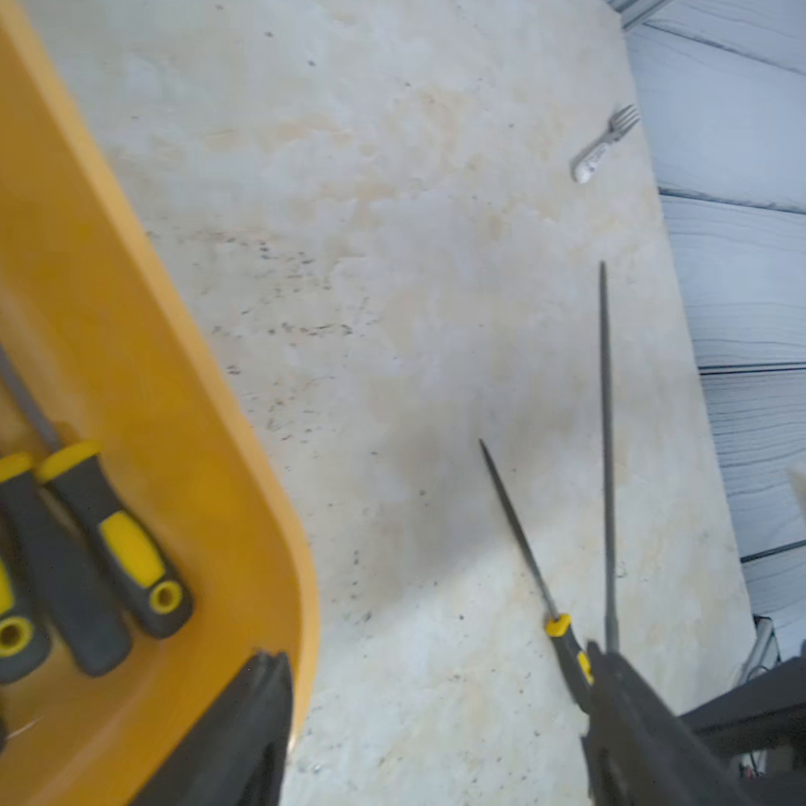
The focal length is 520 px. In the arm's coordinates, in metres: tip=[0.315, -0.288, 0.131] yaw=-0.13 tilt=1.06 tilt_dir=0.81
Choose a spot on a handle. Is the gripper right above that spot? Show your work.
Handle: at (147, 582)
Where the gripper would land: (188, 614)
Error right in the picture ≈ -0.013 m
Error up in the picture ≈ 0.009 m
Picture right, in the arm's axes = (cos(yaw), sin(yaw)) = (cos(-0.13), sin(-0.13)) = (0.992, -0.130)
Picture up, in the arm's axes = (-sin(yaw), cos(yaw)) = (0.130, 0.992)
Move = error right × picture right + error up × picture up = -0.013 × (0.992, -0.130) + 0.009 × (0.130, 0.992) = (-0.012, 0.011) m
Target = tip + move = (0.315, -0.288) + (-0.012, 0.011) = (0.303, -0.277) m
Length of the move = √((-0.012)² + 0.011²) = 0.016 m
Lined up (within 0.02 m)? 0.016 < 0.02, so yes
